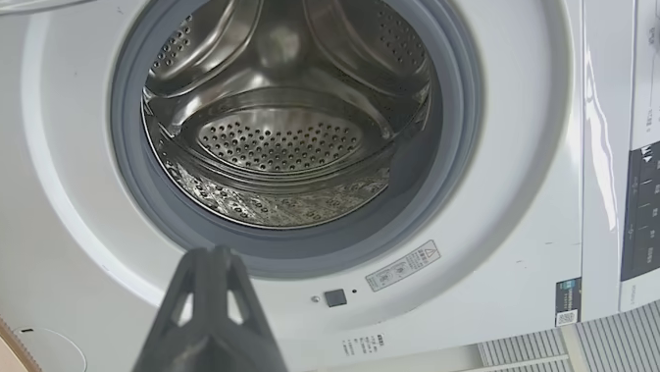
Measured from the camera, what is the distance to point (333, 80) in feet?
2.74

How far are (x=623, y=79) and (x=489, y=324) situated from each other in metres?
0.28

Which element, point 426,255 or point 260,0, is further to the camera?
point 260,0

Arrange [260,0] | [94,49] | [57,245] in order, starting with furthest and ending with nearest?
[260,0], [57,245], [94,49]

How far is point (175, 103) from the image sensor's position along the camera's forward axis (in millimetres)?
827

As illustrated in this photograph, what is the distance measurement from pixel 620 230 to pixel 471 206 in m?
0.15

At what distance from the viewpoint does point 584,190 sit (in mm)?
507

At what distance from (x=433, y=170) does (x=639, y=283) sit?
0.879ft

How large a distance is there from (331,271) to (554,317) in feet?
0.83

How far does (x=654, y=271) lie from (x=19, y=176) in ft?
2.21

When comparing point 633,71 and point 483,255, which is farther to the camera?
point 483,255

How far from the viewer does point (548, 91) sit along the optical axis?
466mm

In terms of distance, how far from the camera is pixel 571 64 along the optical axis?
45.1 cm

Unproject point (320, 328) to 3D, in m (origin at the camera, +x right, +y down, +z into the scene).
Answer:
(-0.012, 0.171, 0.579)

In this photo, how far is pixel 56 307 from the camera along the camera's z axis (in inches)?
20.99

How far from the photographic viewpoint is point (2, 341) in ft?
1.46

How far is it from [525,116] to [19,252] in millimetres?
537

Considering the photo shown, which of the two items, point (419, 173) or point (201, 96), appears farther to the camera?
point (201, 96)

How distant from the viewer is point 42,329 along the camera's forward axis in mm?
549

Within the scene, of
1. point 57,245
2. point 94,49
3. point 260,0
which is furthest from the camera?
point 260,0

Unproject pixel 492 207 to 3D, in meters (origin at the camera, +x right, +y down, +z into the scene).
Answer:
(0.156, 0.023, 0.523)

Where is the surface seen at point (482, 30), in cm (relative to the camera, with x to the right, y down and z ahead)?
(12.0, -12.5, 44.3)

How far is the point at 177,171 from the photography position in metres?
0.53
